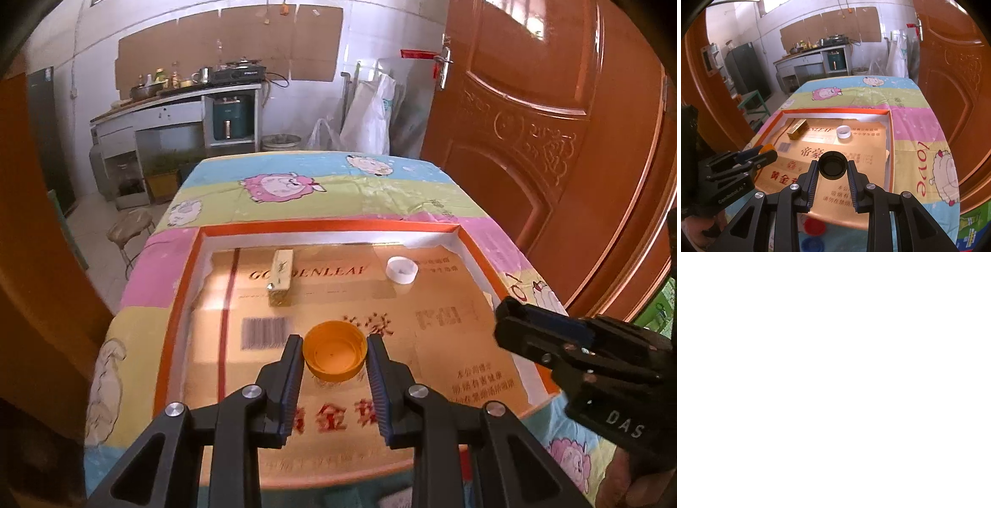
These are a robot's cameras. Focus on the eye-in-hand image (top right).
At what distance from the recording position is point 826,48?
4.179ft

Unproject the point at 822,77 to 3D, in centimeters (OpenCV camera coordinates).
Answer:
(-19.5, -89.7, 180.1)

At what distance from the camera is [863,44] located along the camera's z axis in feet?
4.812

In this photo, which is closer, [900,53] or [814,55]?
[900,53]

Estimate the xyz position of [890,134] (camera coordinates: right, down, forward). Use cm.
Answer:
(10.7, 0.3, 21.1)

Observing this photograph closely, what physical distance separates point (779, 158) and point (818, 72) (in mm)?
1928

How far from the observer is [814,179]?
91 mm

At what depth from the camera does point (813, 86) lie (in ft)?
1.717

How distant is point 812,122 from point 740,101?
4.742 ft

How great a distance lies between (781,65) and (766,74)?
1.073 metres

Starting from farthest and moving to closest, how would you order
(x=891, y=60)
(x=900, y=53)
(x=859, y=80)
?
(x=891, y=60) > (x=900, y=53) > (x=859, y=80)

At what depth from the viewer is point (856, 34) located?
1.399 m

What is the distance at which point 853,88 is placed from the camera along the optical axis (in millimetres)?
419

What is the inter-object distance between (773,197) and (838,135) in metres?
0.191

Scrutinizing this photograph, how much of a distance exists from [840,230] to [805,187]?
117 millimetres

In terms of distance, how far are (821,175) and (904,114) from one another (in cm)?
25.1

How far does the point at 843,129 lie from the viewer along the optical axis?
0.822ft

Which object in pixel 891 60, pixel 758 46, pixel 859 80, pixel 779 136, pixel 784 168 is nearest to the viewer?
pixel 784 168

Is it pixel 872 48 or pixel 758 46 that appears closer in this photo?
pixel 872 48

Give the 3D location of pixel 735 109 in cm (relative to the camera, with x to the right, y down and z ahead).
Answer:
(-29.4, -7.0, 26.3)

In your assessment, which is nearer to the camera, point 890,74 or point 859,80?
point 859,80

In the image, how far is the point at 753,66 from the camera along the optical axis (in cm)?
188.1

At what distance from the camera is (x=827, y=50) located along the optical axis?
4.475 ft
